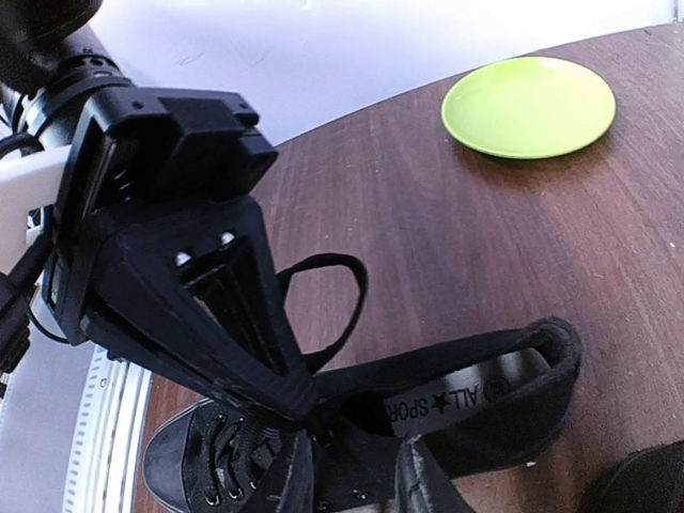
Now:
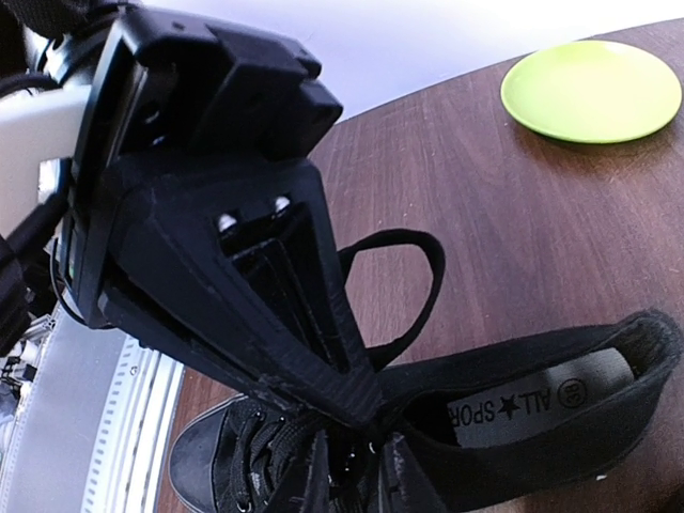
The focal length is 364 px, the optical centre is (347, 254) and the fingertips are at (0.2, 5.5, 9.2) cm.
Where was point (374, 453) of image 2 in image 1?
[318, 444]
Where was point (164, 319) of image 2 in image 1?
[136, 336]
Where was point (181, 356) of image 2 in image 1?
[151, 366]
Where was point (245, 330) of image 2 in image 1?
[200, 343]
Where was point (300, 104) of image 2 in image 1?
[240, 154]
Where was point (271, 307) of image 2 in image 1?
[225, 323]
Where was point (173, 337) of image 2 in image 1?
[144, 350]
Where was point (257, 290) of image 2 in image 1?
[211, 308]
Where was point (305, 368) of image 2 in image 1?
[250, 372]
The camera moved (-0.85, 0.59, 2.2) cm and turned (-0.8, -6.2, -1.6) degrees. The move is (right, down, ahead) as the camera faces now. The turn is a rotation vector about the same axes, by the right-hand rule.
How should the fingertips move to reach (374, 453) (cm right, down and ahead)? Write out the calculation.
Same point in image 1: (318, 444)
Lens distortion: too large to triangulate
Estimated depth ≈ 10.9 cm
Right of the camera ≈ 0.9 cm
Down from the camera ≈ 6.7 cm
Offset = (right, down, depth) − fingertips = (0.9, 6.7, 10.9) − (0.2, 5.5, 9.2) = (0.7, 1.2, 1.7) cm
Between the fingers? maybe
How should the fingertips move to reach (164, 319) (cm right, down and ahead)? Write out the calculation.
Same point in image 1: (136, 336)
Lens distortion: too large to triangulate
Estimated depth ≈ 8.4 cm
Right of the camera ≈ -4.7 cm
Down from the camera ≈ 1.7 cm
Offset = (right, down, depth) − fingertips = (-4.7, 1.7, 8.4) − (0.2, 5.5, 9.2) = (-4.9, -3.8, -0.8) cm
Between the fingers? no
